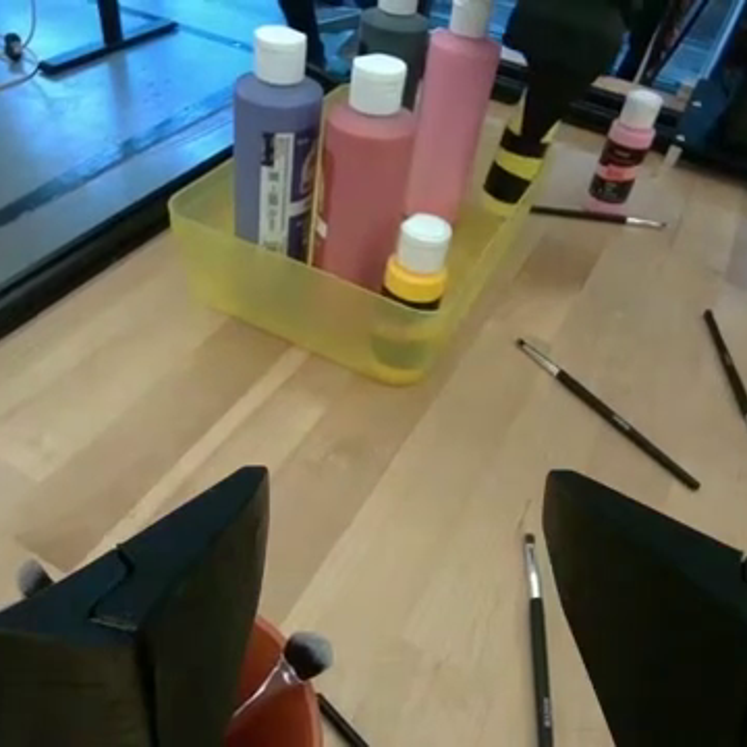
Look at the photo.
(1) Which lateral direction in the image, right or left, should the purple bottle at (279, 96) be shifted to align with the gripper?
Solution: Right
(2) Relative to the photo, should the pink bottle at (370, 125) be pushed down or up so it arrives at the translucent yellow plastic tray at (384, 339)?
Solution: Down
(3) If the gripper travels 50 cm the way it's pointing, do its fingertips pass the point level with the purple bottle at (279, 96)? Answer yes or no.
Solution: Yes
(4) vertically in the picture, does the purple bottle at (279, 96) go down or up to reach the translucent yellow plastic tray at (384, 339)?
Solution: Down
